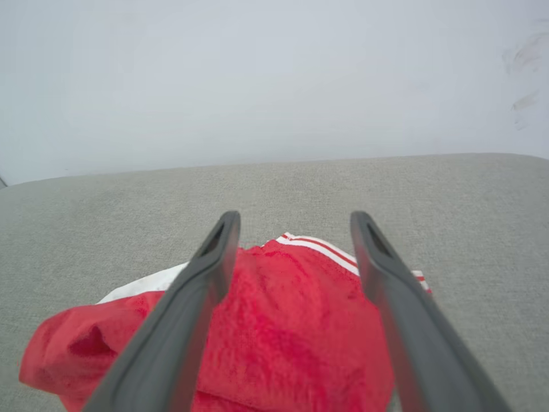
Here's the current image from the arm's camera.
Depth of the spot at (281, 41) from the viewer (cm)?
51.3 cm
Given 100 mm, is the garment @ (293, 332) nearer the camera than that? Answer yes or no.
no
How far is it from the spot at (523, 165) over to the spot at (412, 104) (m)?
0.233 m
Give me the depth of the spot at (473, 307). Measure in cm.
21.2 cm
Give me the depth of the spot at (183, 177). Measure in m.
0.478 m
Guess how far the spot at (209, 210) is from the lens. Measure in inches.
14.6 in
